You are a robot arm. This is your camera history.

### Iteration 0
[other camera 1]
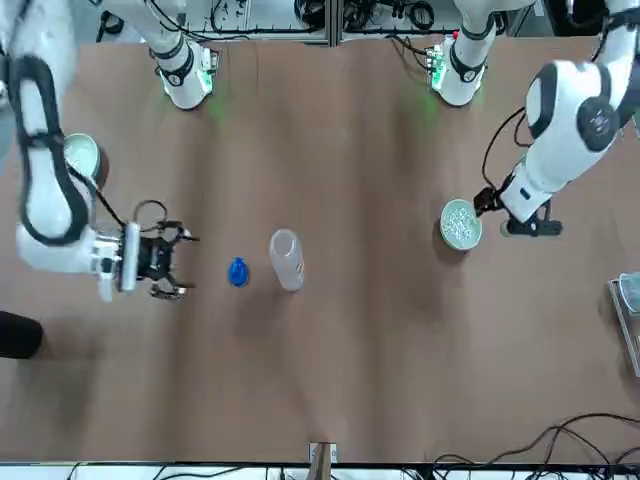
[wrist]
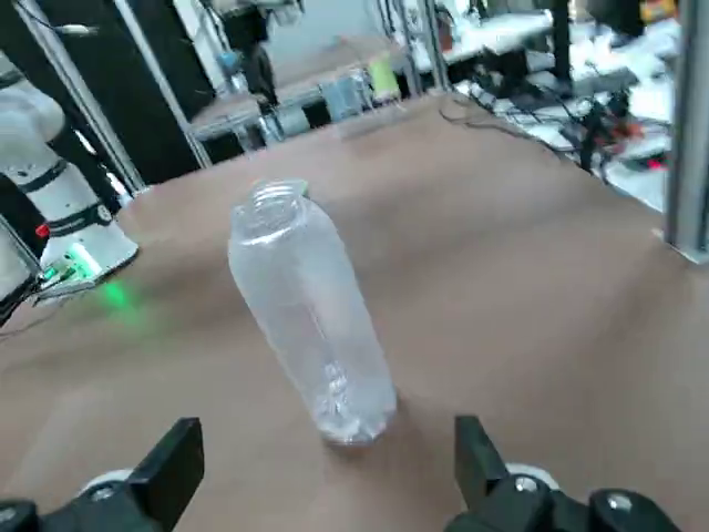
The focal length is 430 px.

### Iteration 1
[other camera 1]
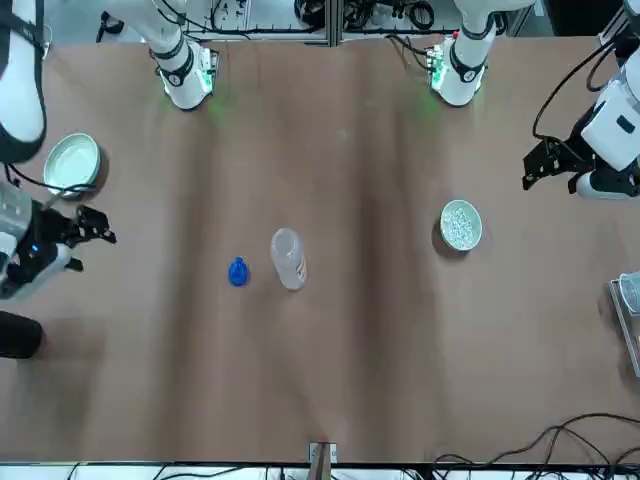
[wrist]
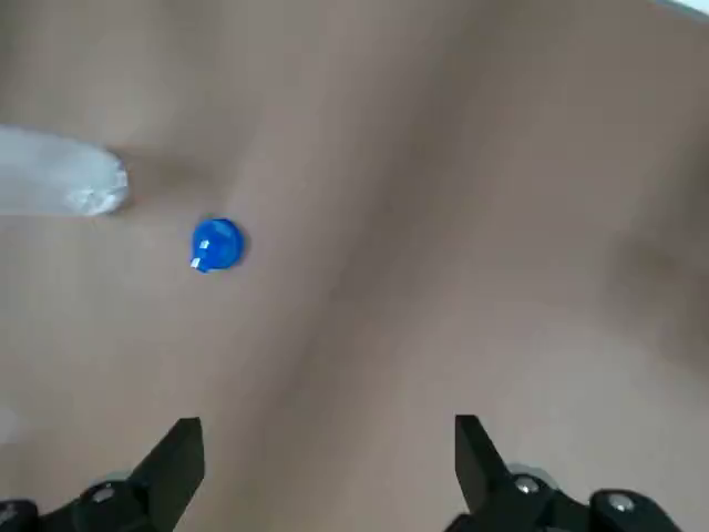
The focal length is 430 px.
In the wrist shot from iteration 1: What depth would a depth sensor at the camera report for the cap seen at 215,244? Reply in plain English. It's roughly 51.0 centimeters from the lens.
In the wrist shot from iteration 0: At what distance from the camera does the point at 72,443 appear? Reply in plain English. Looks like 52.6 centimeters.
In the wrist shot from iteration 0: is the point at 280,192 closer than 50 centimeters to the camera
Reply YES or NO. YES
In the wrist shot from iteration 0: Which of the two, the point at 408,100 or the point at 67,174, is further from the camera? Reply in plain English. the point at 408,100
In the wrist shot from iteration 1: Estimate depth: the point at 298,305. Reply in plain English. The camera is 52.8 centimeters from the point at 298,305.
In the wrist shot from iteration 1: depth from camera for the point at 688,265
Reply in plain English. It's about 45.3 centimeters away.
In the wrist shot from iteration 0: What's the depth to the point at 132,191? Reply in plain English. About 163.1 centimeters from the camera.
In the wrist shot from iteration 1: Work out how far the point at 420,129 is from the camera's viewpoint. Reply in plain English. Roughly 48.1 centimeters from the viewpoint.
